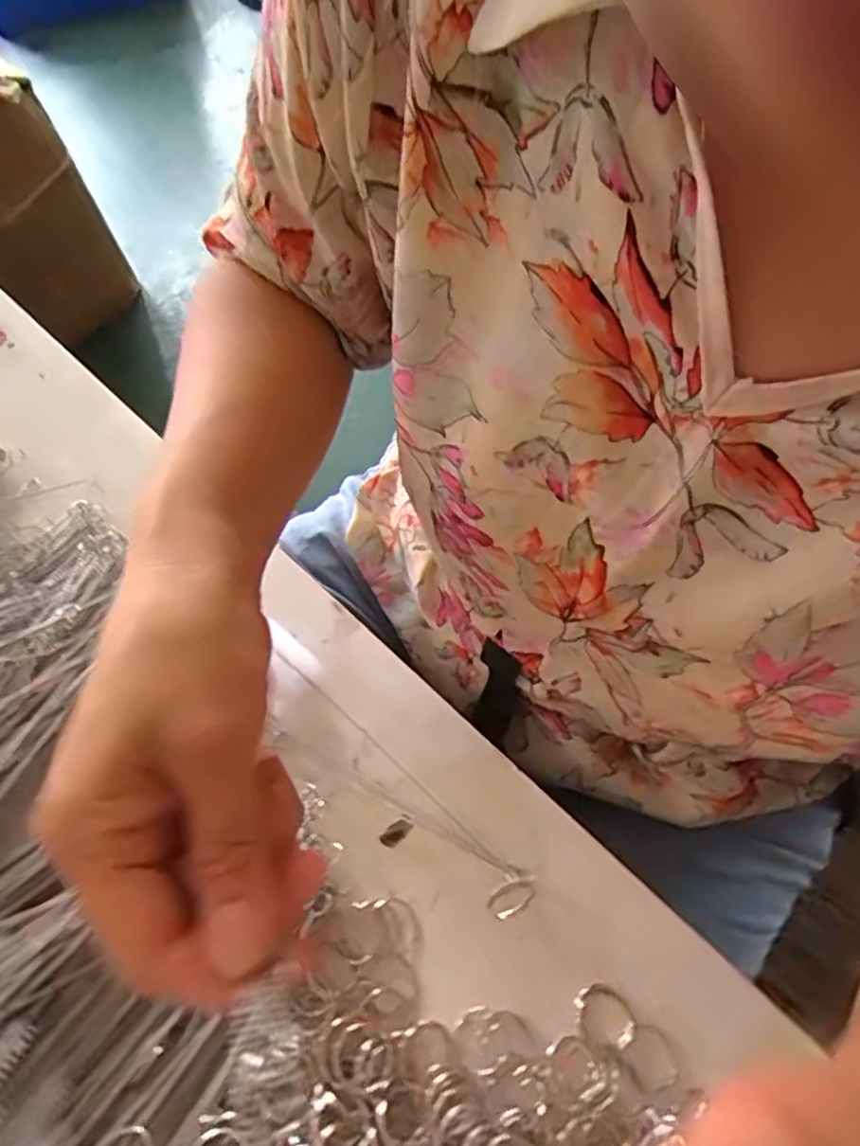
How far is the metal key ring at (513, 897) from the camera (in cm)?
31.6
